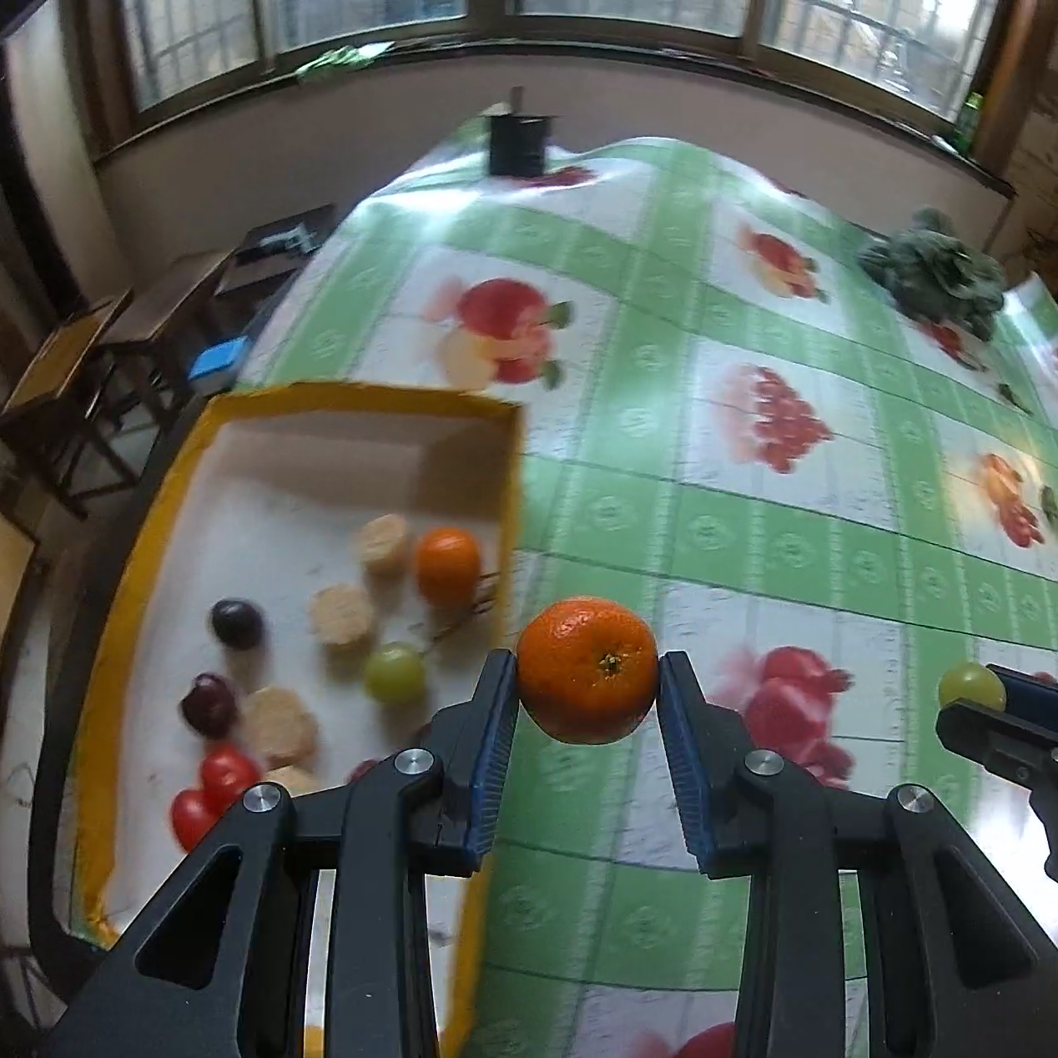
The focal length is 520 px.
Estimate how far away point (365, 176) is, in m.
0.984
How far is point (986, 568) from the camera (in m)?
0.271
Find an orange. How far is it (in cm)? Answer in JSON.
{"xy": [584, 653], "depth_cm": 11.2}
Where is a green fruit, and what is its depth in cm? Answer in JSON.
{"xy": [394, 672], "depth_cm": 19.2}
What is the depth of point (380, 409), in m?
0.239
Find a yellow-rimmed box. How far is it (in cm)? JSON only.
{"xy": [259, 506], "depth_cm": 23.4}
